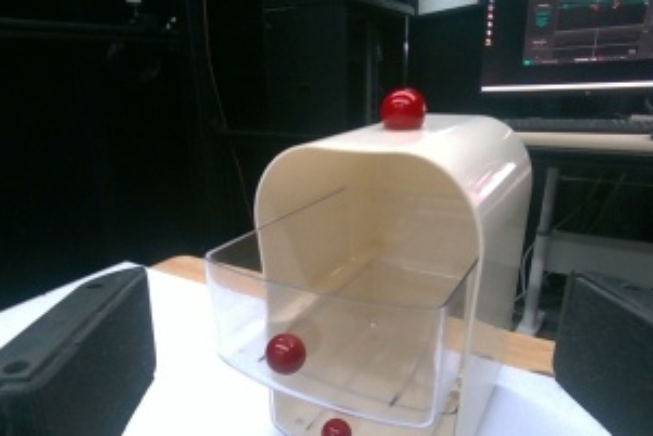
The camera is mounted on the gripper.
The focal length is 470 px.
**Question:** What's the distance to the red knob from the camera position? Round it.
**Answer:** 20 cm.

